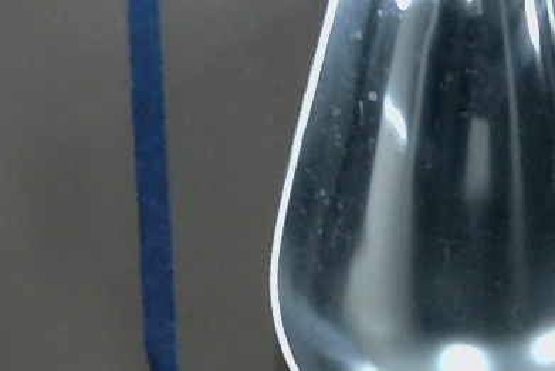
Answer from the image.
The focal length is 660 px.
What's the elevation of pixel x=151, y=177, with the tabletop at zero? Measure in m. 0.000
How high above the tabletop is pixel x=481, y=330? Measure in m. 0.016
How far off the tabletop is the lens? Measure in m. 0.195
